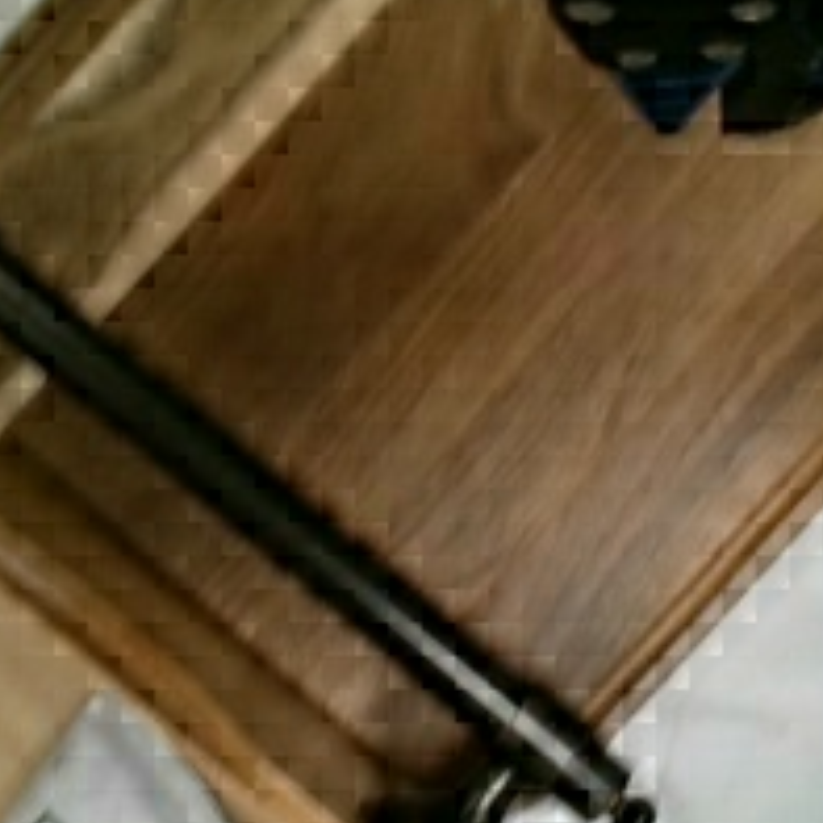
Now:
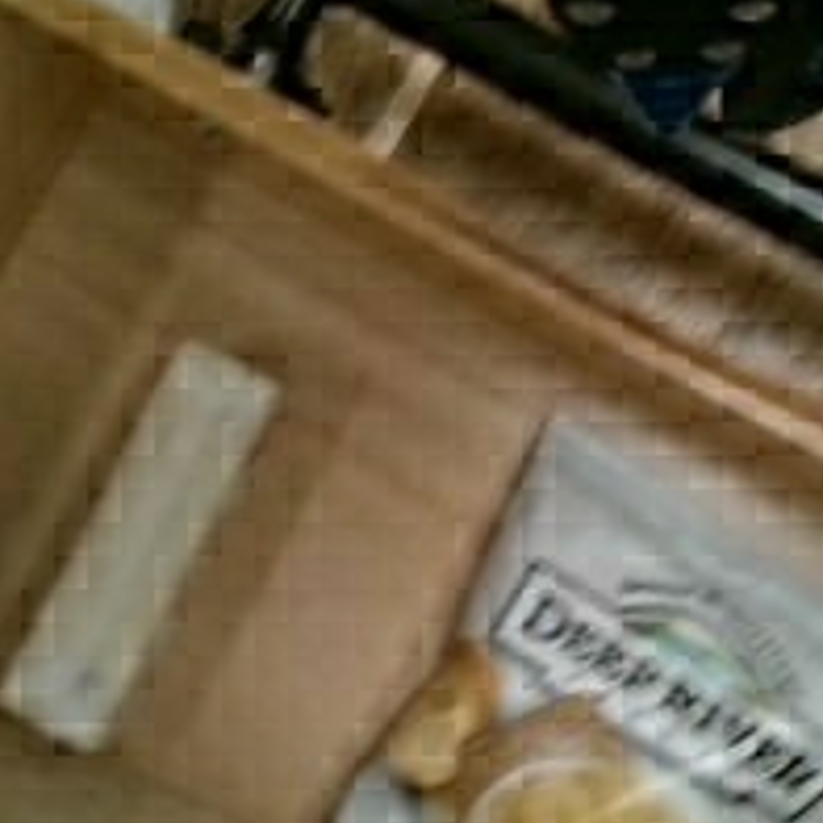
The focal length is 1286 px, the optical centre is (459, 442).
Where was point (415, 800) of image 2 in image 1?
out of view
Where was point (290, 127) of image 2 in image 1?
out of view
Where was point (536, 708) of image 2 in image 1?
out of view
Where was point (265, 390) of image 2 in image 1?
out of view
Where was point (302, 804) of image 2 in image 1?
out of view
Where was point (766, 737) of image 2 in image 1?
out of view
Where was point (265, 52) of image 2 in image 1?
out of view
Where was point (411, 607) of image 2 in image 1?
out of view
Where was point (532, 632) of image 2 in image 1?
out of view
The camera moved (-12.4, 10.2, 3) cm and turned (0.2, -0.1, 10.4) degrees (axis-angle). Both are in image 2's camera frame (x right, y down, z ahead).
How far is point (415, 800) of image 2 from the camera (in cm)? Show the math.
In image 1: out of view, so can't triangulate
Depth by eye ≈ 36.0 cm
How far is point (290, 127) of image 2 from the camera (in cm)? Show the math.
In image 1: out of view, so can't triangulate
Depth by eye ≈ 31.2 cm
